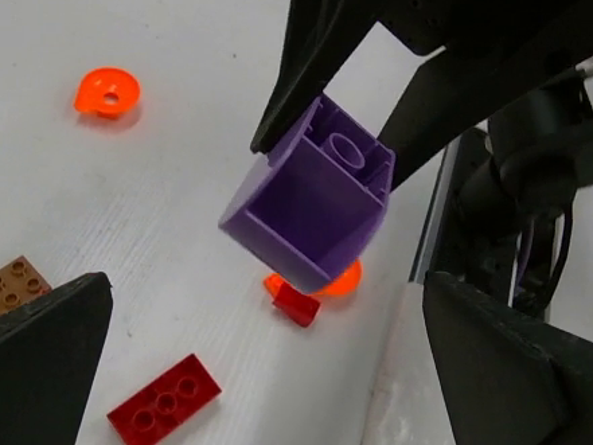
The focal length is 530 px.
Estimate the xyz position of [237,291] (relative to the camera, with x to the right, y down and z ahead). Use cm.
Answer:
(-4.4, 5.1, 39.0)

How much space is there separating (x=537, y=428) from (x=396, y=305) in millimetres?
340

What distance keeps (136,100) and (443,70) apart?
0.310 meters

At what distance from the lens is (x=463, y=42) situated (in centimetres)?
18.3

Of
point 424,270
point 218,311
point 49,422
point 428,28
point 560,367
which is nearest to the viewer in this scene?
point 560,367

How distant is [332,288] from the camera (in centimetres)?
39.5

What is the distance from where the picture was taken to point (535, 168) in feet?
1.209

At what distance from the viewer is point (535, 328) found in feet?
0.326

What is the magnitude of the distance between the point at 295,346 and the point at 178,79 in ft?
0.845

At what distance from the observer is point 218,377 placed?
355 millimetres

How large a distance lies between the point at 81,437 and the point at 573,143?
366 millimetres

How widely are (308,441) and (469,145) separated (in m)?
0.320

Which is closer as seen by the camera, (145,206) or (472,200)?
(145,206)

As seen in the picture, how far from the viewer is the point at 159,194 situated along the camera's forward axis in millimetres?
410

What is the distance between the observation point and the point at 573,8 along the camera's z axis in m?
0.146

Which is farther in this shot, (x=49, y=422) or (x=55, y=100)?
(x=55, y=100)

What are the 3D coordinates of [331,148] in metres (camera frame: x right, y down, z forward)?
(0.010, -0.021, 0.150)

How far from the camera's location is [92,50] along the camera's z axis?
46.0 cm

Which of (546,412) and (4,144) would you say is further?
(4,144)

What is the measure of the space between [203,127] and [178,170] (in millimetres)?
51

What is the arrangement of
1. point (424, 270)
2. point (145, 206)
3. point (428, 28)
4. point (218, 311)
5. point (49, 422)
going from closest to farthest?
point (49, 422)
point (428, 28)
point (218, 311)
point (145, 206)
point (424, 270)

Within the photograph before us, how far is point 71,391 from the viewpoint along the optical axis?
123 millimetres

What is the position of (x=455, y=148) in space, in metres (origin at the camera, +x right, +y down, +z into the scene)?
(0.154, -0.072, 0.516)
